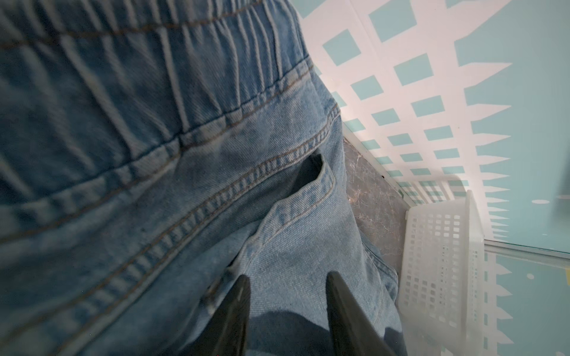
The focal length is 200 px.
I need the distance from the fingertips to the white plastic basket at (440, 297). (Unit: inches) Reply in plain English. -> Straight-line range from the fingertips to the white plastic basket at (440, 297): 15.0 inches.
